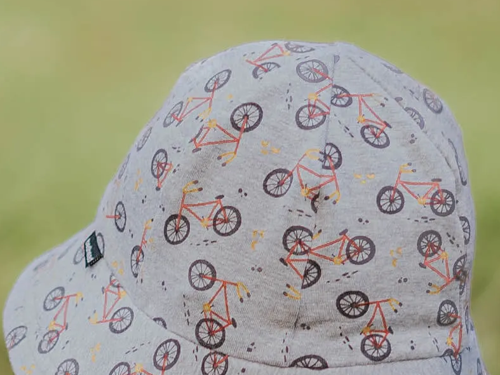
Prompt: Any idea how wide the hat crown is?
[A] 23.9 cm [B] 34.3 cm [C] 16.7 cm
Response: C

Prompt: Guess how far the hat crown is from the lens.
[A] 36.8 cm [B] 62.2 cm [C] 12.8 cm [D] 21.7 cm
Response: B

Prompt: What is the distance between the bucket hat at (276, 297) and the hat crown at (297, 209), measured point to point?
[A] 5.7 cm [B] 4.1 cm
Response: B

